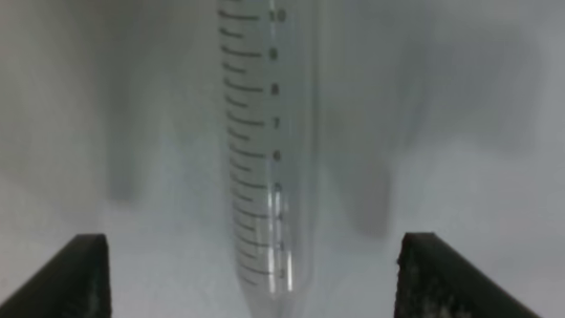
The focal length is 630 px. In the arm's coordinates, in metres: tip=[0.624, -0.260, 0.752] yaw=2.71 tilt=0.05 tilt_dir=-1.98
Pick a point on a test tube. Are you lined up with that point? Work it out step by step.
Test tube: pixel (261, 126)
Where the gripper would land: (248, 231)
Error right in the picture ≈ 0.002 m
Error up in the picture ≈ 0.024 m
Picture right, in the arm's axes = (cos(yaw), sin(yaw)) = (cos(2.71), sin(2.71)) = (-0.908, 0.418)
Picture up, in the arm's axes = (-sin(yaw), cos(yaw)) = (-0.418, -0.908)
Move = error right × picture right + error up × picture up = 0.002 × (-0.908, 0.418) + 0.024 × (-0.418, -0.908) = (-0.012, -0.021) m
Goal = tip + move = (0.624, -0.260) + (-0.012, -0.021) = (0.612, -0.281) m
Distance to move = √((-0.012)² + (-0.021)²) = 0.024 m
Lined up (within 0.02 m)? 0.024 ≥ 0.02, so no
